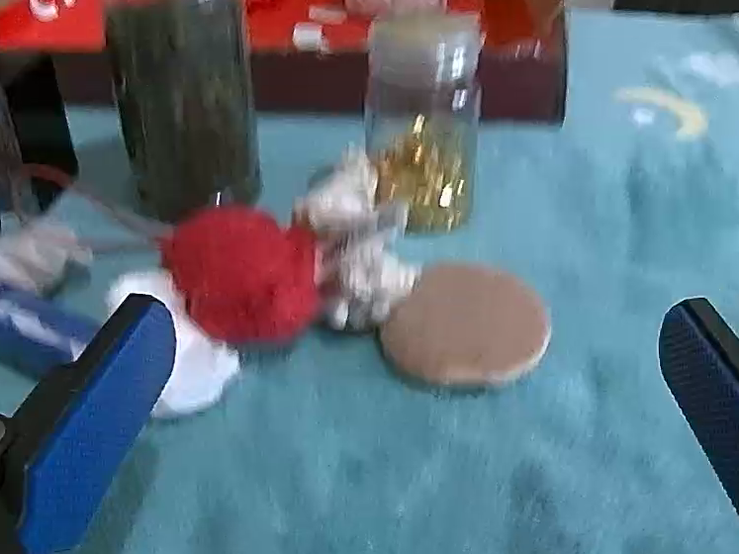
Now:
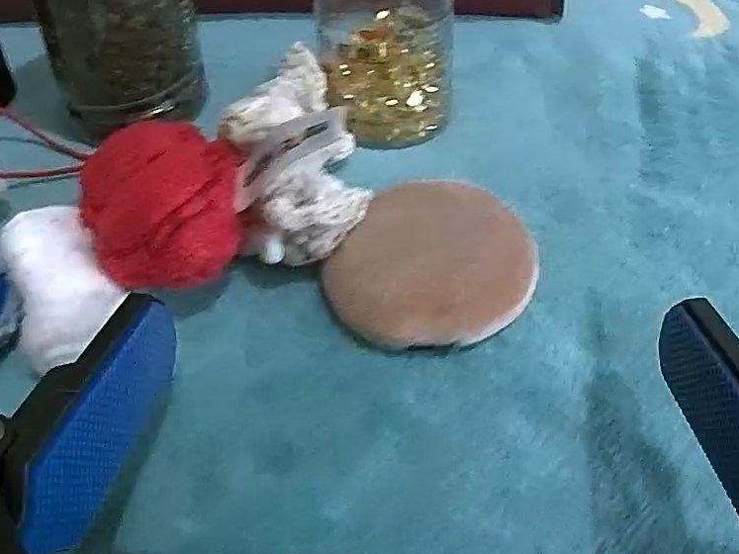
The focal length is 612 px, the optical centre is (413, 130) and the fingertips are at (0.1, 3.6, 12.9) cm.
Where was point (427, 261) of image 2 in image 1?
[463, 322]
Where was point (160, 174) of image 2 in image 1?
[247, 251]
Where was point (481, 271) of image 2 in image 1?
[505, 330]
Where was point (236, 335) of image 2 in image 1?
[311, 379]
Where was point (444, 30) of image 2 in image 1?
[470, 138]
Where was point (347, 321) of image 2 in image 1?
[401, 367]
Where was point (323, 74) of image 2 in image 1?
[375, 173]
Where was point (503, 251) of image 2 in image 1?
[522, 315]
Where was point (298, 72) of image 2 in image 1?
[355, 171]
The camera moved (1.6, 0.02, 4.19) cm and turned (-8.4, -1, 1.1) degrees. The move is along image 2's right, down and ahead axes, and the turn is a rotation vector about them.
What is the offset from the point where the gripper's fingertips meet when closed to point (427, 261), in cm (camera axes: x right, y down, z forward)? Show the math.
Same point in image 1: (463, 322)
Lens distortion: small
With the camera's turn undone = (463, 322) rotated by (8.4, 1, -1.1) degrees = (475, 226)
Disparity in x = 475 - 427 = 48 px
Pixels from centre = 475 - 413 = 62 px
Depth = (focal length * move right - pixels from centre * move ahead) / disparity = (612 * 1.6 - 62 * 4.19) / 48 = (979.2 - 259.78) / 48 = 719.42 / 48 = 15.0 cm
Right of the camera = (x - centre x) * depth / focal length = (427 - 413) * 15.0 / 612 = 0.3 cm
Down from the camera = (y - centre y) * depth / focal length = (261 - 130) * 15.0 / 612 = 3.2 cm
Offset = (right, down, depth) - fingertips = (0.3, 3.2, 15.0) - (0.1, 3.6, 12.9) = (0.2, -0.4, 2.1) cm
Would closing now pinch that exact spot? no
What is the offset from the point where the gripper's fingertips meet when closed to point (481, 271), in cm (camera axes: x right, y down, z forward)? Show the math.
Same point in image 1: (505, 330)
Lens distortion: too large to triangulate
Estimated depth ≈ 14.3 cm
Right of the camera = (x - centre x) * depth / focal length = (481 - 413) * 14.3 / 612 = 1.6 cm
Down from the camera = (y - centre y) * depth / focal length = (271 - 130) * 14.3 / 612 = 3.3 cm
Offset = (right, down, depth) - fingertips = (1.6, 3.3, 14.3) - (0.1, 3.6, 12.9) = (1.5, -0.3, 1.4) cm
Would closing now pinch that exact spot? maybe
